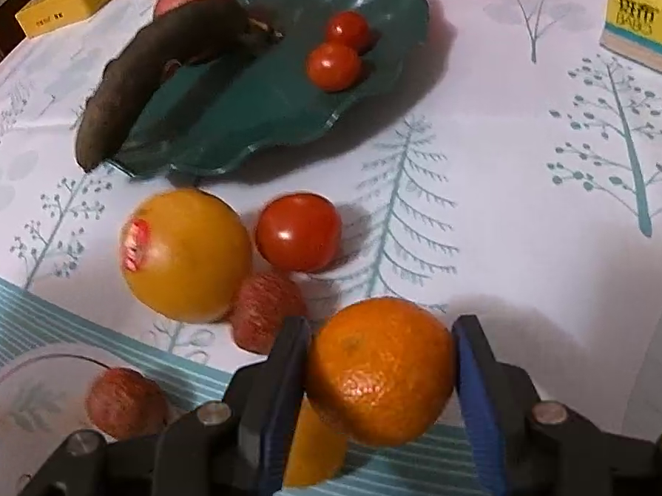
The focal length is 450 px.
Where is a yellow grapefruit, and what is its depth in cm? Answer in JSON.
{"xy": [186, 256], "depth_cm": 14.9}
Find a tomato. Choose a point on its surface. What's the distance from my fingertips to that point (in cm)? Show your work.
Where the fingertips would meet: pixel (383, 333), depth ≈ 12.9 cm
Tomato: pixel (297, 232), depth ≈ 17.2 cm
Ahead = object depth - fingertip depth = 17.2 - 12.9 = 4.3 cm
Right of the fingertips ≈ -3.3 cm
Down from the fingertips ≈ -2.8 cm
Straight-line distance = √(ahead² + right² + down²) = √(4.3² + (-3.3)² + (-2.8)²) = 6.1 cm
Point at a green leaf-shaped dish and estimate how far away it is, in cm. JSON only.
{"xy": [259, 114], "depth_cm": 25.2}
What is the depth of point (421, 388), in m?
0.096
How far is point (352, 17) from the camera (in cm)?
26.0
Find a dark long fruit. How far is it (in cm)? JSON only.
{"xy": [149, 77], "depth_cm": 22.4}
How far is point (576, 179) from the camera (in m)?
0.195
